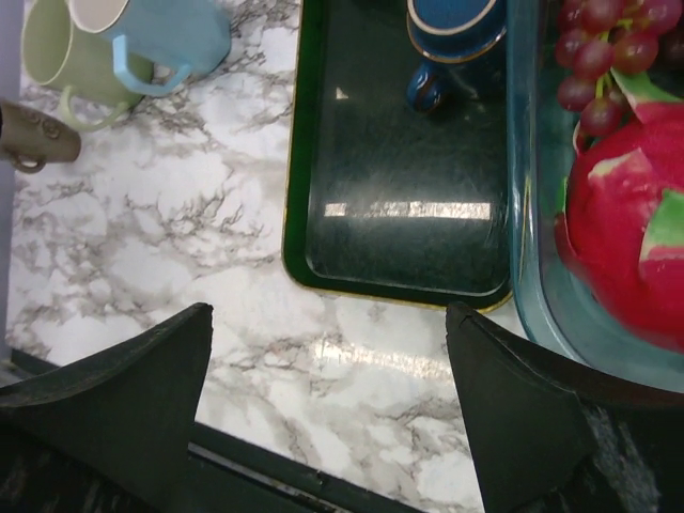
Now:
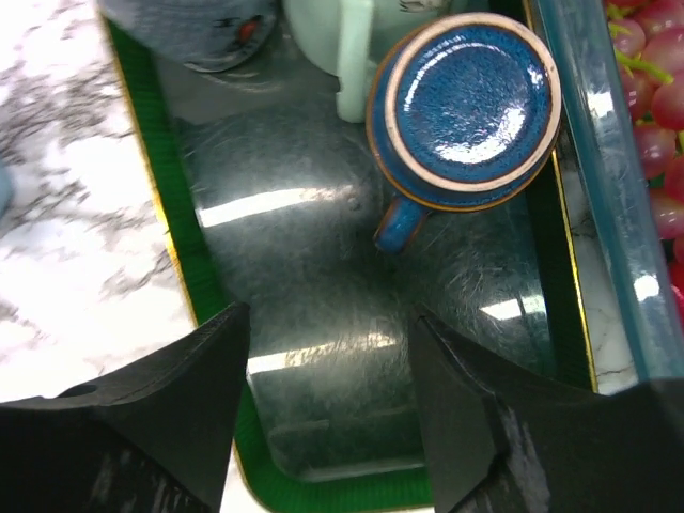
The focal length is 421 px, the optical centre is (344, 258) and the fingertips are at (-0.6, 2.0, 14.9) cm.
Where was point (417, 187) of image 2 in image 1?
[424, 43]
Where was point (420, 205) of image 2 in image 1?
[430, 61]
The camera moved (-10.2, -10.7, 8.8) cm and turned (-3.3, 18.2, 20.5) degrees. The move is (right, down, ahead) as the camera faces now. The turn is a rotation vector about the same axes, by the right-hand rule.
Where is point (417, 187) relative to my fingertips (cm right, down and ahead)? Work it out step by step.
In image 1: (424, 43)
Lens distortion: small
Corrected for the turn = (424, 43) rotated by (3.3, -18.2, -20.5) degrees = (203, 16)
Parallax in x = 203 − 417 = -214 px
Pixels from centre = 203 − 344 = -141 px
Depth = (focal length × move right − pixels from centre × move ahead) ÷ parallax = (421 × (-10.2) − (-141) × 8.8) ÷ (-214) = (-4294.2 − (-1240.8)) ÷ (-214) = -3053.4 ÷ (-214) = 14.3 cm
Right of the camera = (x − centre x) × depth ÷ focal length = (417 − 344) × 14.3 ÷ 421 = 2.5 cm
Down from the camera = (y − centre y) × depth ÷ focal length = (187 − 258) × 14.3 ÷ 421 = -2.4 cm
Offset = (right, down, depth) − fingertips = (2.5, -2.4, 14.3) − (-0.6, 2.0, 14.9) = (3.1, -4.4, -0.6) cm
If I closed now, would that point be between the fingertips? no
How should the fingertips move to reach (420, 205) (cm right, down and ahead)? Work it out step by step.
In image 1: (430, 61)
Lens distortion: small
Corrected for the turn = (430, 61) rotated by (3.3, -18.2, -20.5) degrees = (216, 34)
Parallax in x = 216 − 420 = -204 px
Pixels from centre = 216 − 344 = -128 px
Depth = (focal length × move right − pixels from centre × move ahead) ÷ parallax = (421 × (-10.2) − (-128) × 8.8) ÷ (-204) = (-4294.2 − (-1126.4)) ÷ (-204) = -3167.8 ÷ (-204) = 15.5 cm
Right of the camera = (x − centre x) × depth ÷ focal length = (420 − 344) × 15.5 ÷ 421 = 2.8 cm
Down from the camera = (y − centre y) × depth ÷ focal length = (205 − 258) × 15.5 ÷ 421 = -2.0 cm
Offset = (right, down, depth) − fingertips = (2.8, -2.0, 15.5) − (-0.6, 2.0, 14.9) = (3.4, -4.0, 0.6) cm
If I closed now, would that point be between the fingertips? no
